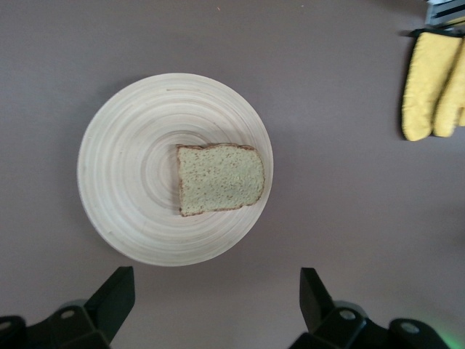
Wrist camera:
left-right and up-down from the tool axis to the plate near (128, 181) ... left by 15.1 centimeters and up by 3.4 centimeters
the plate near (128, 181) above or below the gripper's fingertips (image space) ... above
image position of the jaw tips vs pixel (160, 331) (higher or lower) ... higher
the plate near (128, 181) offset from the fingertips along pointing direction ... 26.4 centimeters
